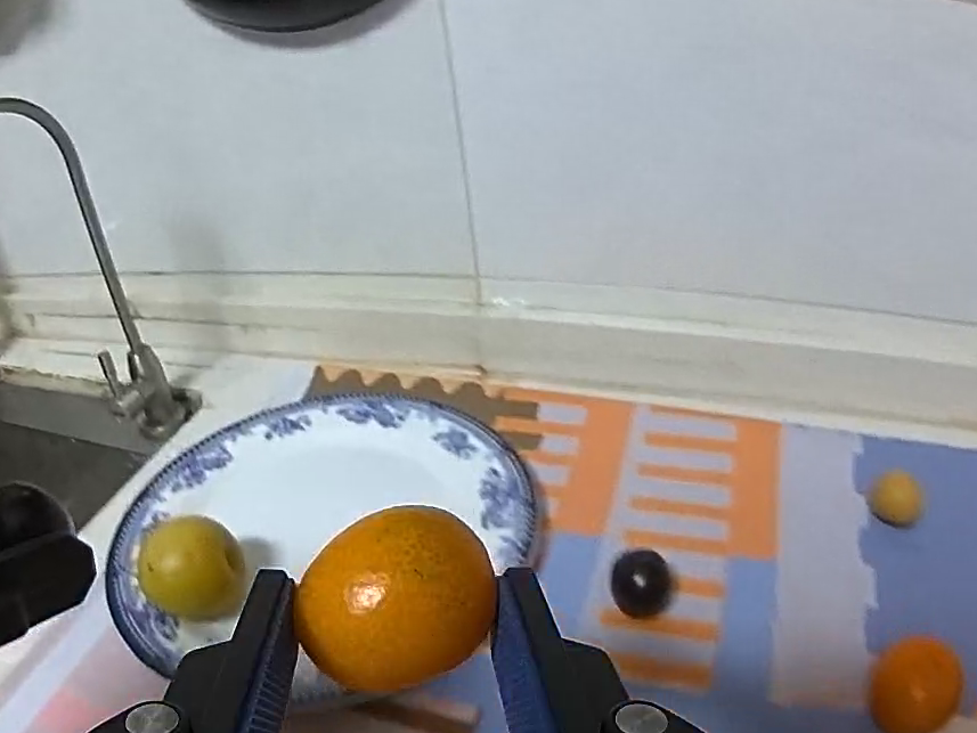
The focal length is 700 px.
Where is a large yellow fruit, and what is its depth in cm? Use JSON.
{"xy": [398, 600], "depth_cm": 10.7}
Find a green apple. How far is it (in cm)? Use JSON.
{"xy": [189, 563], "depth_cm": 29.4}
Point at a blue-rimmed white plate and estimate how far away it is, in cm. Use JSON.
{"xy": [284, 477], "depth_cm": 39.5}
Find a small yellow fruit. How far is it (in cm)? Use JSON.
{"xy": [893, 497], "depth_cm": 28.0}
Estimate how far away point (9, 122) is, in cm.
52.7
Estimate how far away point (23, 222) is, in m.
0.593
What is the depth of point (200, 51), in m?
0.421
